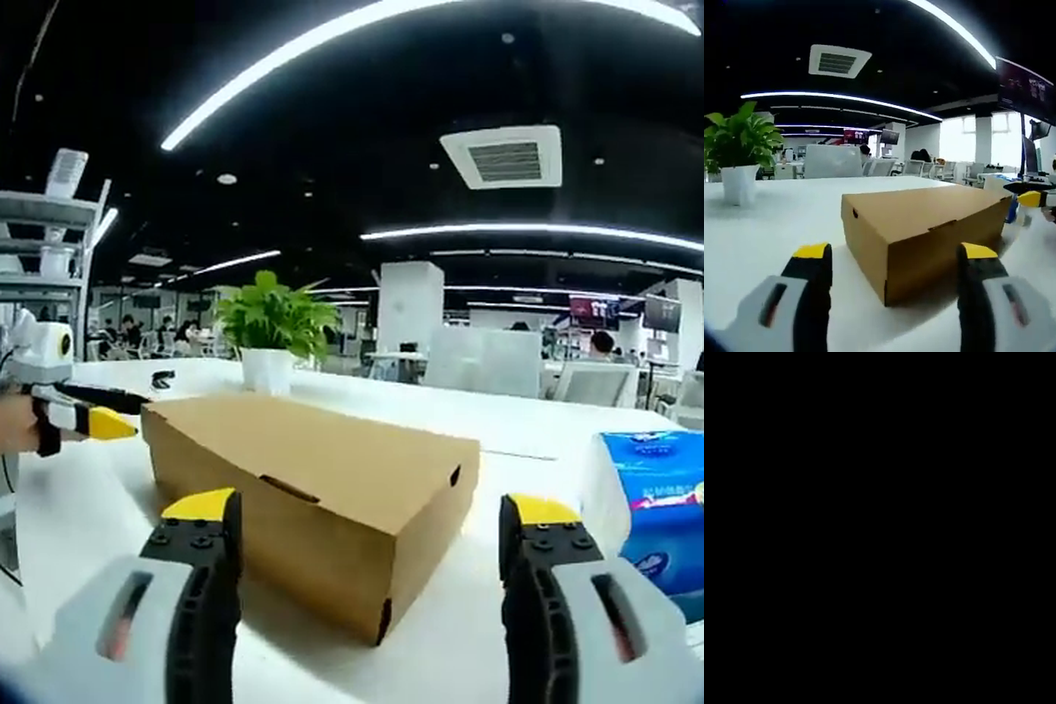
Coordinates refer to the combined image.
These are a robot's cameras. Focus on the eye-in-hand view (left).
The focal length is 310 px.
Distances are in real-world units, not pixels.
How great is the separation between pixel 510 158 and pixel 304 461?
2.755m

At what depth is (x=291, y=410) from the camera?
12.23 inches

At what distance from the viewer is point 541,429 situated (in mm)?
570

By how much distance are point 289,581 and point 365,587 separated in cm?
6.5

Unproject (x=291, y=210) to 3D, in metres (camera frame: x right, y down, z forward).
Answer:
(-0.802, -1.853, 3.689)

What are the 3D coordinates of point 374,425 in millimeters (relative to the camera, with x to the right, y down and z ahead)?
(20, 66, 268)

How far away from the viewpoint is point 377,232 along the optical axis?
13.964 feet

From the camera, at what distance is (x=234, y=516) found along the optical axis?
8.9cm

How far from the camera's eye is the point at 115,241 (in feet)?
12.684

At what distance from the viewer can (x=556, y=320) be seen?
4670mm

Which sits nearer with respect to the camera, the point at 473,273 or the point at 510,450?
the point at 510,450

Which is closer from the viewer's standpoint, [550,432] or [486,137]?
[550,432]

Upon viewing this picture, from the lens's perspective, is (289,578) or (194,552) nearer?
(194,552)

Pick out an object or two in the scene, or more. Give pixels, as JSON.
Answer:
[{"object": "blue tissue pack", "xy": [689, 514]}]

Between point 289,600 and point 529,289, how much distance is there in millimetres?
5884

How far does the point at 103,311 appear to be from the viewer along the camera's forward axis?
14.704ft

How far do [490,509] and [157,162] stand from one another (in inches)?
145.36

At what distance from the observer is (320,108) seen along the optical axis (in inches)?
72.94
